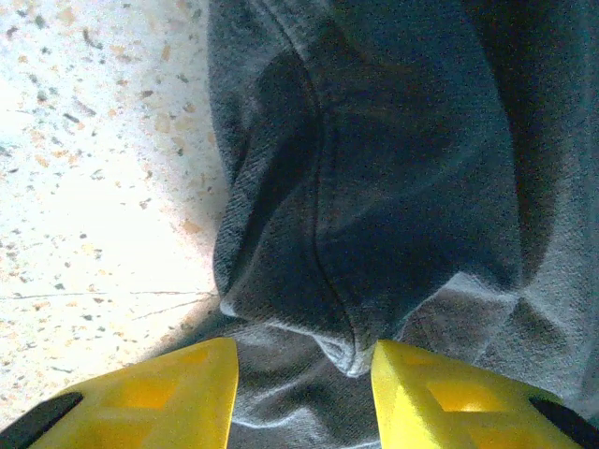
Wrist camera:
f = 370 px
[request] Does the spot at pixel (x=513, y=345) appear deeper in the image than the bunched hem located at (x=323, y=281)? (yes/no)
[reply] yes
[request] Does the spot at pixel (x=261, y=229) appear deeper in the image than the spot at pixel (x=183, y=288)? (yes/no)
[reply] no
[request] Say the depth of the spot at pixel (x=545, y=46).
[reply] 7.9 cm
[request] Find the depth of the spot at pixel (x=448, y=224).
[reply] 9.0 cm
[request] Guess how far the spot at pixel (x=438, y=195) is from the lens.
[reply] 8.8 cm
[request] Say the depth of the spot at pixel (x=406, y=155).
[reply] 8.4 cm
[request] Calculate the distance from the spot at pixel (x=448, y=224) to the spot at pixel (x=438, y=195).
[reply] 0.8 cm
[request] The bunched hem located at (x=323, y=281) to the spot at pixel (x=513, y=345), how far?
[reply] 7.1 cm
